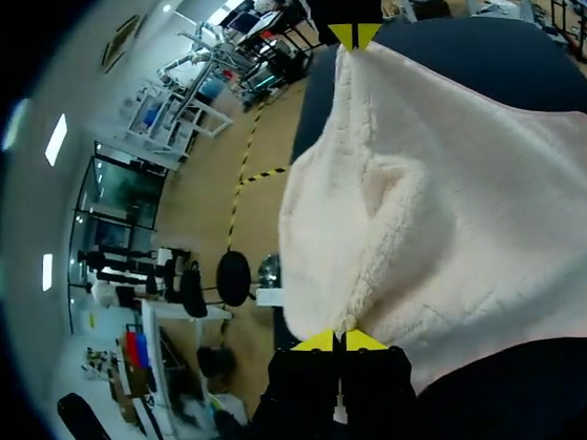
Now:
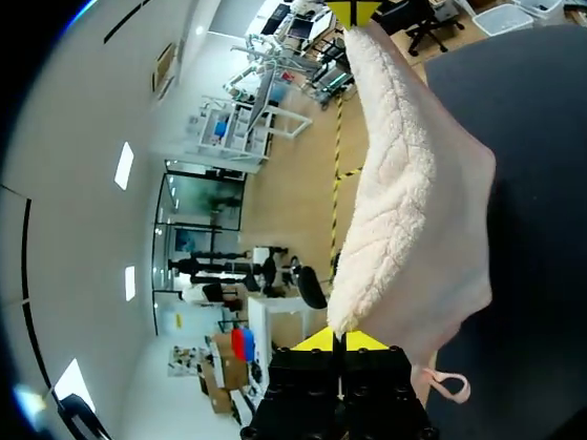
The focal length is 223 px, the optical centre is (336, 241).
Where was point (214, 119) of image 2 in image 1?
[147, 105]
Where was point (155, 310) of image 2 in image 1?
[71, 306]
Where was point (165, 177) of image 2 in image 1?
[92, 161]
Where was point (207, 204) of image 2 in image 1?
[126, 196]
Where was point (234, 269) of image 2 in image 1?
[138, 268]
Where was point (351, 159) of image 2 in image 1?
[255, 164]
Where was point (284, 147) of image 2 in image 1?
[203, 146]
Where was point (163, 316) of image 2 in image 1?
[79, 314]
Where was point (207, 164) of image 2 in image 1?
[132, 153]
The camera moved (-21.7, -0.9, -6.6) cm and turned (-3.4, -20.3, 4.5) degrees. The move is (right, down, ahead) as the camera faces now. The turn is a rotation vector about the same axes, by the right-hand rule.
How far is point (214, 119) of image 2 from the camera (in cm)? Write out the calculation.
Same point in image 1: (147, 105)
Lens distortion: too large to triangulate
Estimated depth ≈ 282.9 cm
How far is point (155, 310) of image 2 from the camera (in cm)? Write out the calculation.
Same point in image 1: (71, 306)
Lens distortion: too large to triangulate
Estimated depth ≈ 304.6 cm
